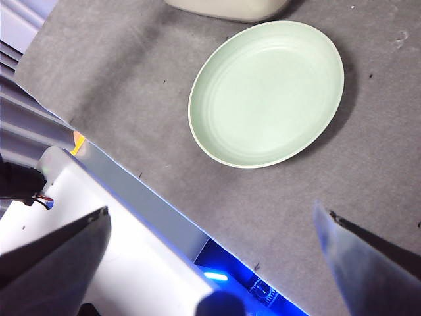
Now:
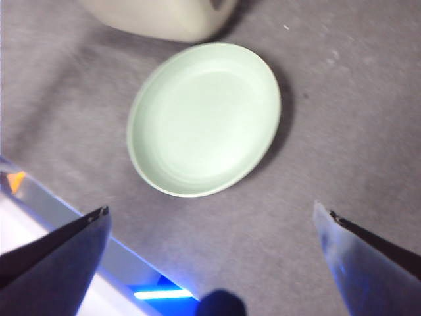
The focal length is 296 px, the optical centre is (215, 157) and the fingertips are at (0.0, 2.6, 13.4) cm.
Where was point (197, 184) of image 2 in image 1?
[250, 158]
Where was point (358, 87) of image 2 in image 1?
out of view
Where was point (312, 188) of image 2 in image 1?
[373, 169]
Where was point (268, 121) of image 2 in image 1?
[329, 100]
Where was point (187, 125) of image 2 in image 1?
[244, 101]
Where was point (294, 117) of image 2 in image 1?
[357, 96]
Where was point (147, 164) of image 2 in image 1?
[203, 136]
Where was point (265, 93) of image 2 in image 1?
[327, 72]
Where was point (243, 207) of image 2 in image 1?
[298, 183]
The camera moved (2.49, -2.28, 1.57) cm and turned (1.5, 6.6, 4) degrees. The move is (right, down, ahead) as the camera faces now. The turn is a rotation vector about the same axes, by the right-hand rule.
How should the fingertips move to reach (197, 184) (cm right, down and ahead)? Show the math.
Match in image 1: (250, 158)
Lens distortion: small
With the camera's turn undone = (250, 158) rotated by (-1.5, -6.6, -4) degrees = (216, 164)
Disparity in y = 164 − 184 = -20 px
Pixels from centre = 164 − 157 = 7 px
Depth = (focal length × move down − pixels from centre × move ahead) ÷ disparity = (296 × (-2.28) − 7 × 1.57) ÷ (-20) = (-674.88 − 10.99) ÷ (-20) = -685.87 ÷ (-20) = 34.3 cm
Right of the camera = (x − centre x) × depth ÷ focal length = (197 − 215) × 34.3 ÷ 296 = -2.1 cm
Down from the camera = (y − centre y) × depth ÷ focal length = (184 − 157) × 34.3 ÷ 296 = 3.1 cm
From the fingertips = (right, down, depth) − fingertips = (-2.1, 3.1, 34.3) − (0.0, 2.6, 13.4) = (-2.1, 0.5, 20.9) cm
If I closed now, would that point be between the fingertips? no
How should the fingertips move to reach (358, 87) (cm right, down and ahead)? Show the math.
Match in image 1: out of view, so can't triangulate
Depth by eye ≈ 31.4 cm
Right of the camera = (x − centre x) × depth ÷ focal length = (358 − 215) × 31.4 ÷ 296 = 15.2 cm
Down from the camera = (y − centre y) × depth ÷ focal length = (87 − 157) × 31.4 ÷ 296 = -7.4 cm
From the fingertips = (right, down, depth) − fingertips = (15.2, -7.4, 31.4) − (0.0, 2.6, 13.4) = (15.2, -10.0, 18.0) cm
If I closed now, would that point be between the fingertips? no
